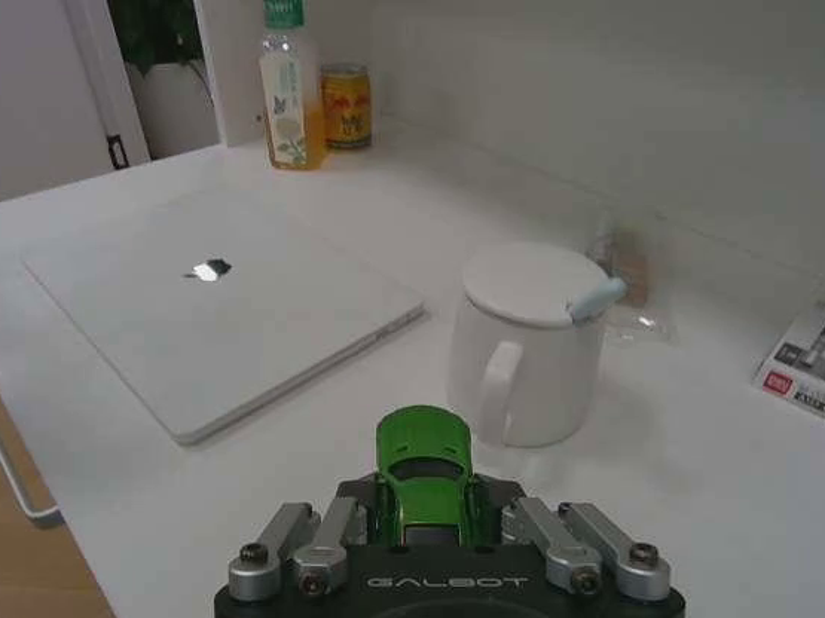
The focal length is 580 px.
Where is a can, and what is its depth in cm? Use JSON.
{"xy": [347, 103], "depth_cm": 67.2}
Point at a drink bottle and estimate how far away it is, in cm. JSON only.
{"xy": [283, 88], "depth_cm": 61.0}
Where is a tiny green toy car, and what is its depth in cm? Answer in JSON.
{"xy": [425, 464], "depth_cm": 20.0}
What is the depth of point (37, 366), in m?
0.408
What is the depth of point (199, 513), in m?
0.317
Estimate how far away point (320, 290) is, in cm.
46.4
